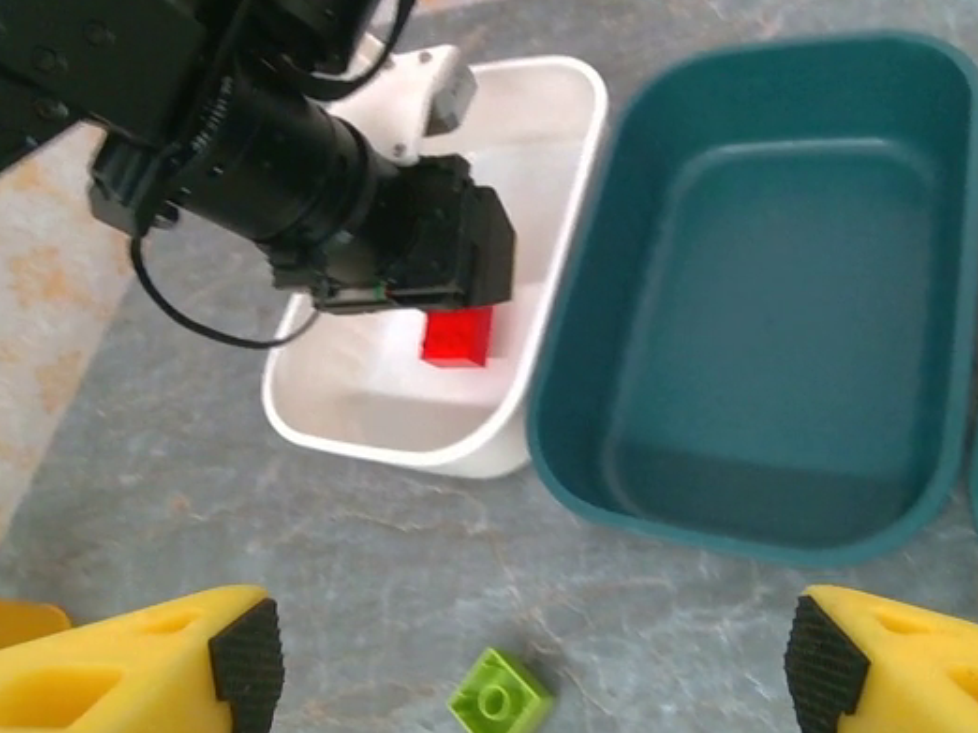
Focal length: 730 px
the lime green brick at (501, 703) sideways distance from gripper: left 1.3 cm
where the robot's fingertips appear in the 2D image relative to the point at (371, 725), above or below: above
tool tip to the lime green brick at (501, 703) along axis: 14.6 cm
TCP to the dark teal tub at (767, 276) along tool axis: 27.8 cm
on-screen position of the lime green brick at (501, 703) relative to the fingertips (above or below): below
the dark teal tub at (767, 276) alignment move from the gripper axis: right 11.9 cm, down 5.8 cm
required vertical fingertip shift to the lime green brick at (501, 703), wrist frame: down 20.4 cm
